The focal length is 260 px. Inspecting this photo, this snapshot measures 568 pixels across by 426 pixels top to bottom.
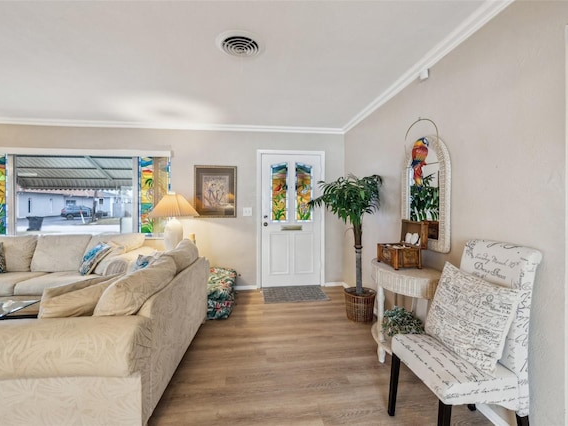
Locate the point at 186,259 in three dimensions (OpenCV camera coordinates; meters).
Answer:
(-0.82, 0.39, 2.17)

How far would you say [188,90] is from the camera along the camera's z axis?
257 centimetres

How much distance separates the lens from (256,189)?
377cm

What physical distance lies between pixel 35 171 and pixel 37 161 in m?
0.14

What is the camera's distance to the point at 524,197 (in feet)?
4.34

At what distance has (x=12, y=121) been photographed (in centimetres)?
336

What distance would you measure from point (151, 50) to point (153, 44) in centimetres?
9

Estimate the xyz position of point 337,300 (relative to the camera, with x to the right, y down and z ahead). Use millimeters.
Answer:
(687, 1129, 3324)

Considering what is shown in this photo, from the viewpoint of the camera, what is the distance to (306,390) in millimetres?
1722

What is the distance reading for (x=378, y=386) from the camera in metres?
1.76

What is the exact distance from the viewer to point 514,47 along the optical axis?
1369 mm

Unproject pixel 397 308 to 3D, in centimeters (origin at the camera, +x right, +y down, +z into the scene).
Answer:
(90, 76, 205)

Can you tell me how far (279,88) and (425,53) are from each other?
124cm

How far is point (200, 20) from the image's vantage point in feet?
5.25

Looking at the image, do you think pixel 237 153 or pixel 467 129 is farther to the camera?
pixel 237 153

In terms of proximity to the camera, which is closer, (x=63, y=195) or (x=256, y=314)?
(x=256, y=314)

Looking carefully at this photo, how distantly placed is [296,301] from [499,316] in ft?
7.76

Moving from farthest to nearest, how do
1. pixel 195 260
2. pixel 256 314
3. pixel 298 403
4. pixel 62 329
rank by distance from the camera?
pixel 256 314 > pixel 195 260 > pixel 298 403 > pixel 62 329

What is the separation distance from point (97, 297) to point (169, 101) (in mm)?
2218

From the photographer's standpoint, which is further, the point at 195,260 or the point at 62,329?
the point at 195,260

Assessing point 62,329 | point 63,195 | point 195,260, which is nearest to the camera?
point 62,329

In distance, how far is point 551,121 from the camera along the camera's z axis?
3.94 feet

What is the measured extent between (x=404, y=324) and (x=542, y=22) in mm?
1870
